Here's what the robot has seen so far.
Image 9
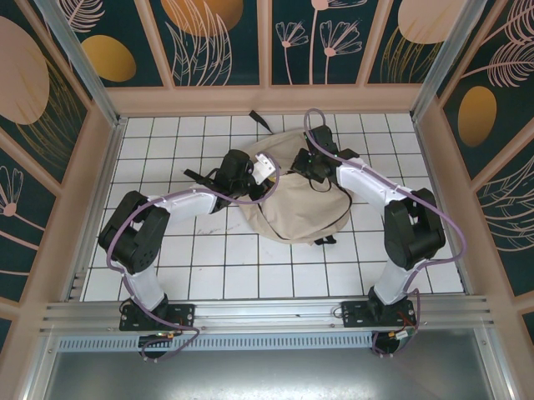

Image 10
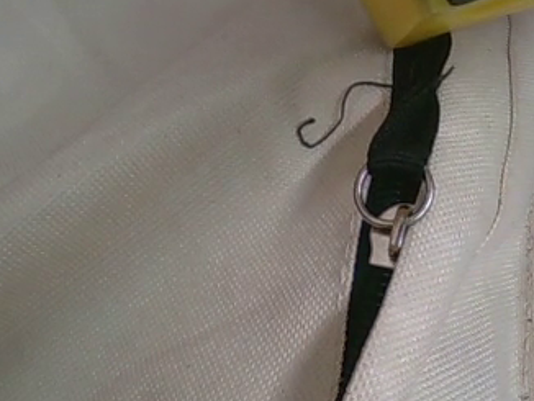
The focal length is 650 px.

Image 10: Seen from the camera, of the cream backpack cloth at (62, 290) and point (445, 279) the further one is the cream backpack cloth at (62, 290).
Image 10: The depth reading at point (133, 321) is 12 cm.
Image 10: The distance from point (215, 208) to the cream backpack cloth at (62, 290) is 3 cm.
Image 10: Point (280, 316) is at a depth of 11 cm.
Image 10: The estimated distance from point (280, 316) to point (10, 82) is 11 cm.
